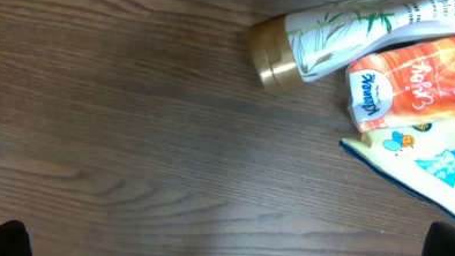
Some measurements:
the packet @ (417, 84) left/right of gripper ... Right
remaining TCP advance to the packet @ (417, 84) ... 5.8 inches
